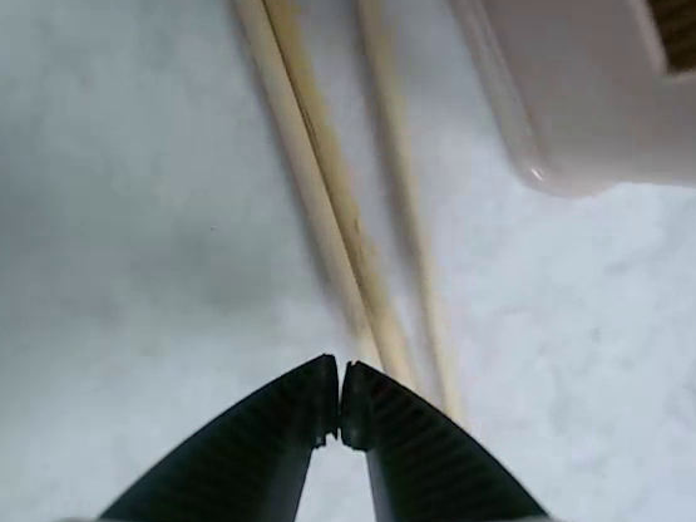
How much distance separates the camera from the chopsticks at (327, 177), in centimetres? 16.4 cm.
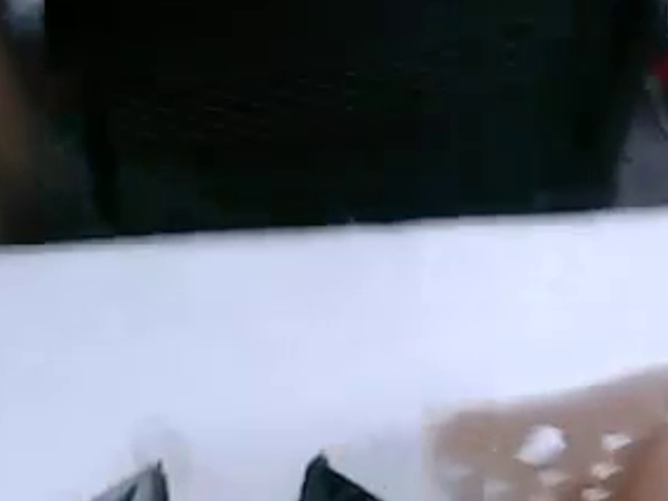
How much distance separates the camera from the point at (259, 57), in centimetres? 74.6 cm.
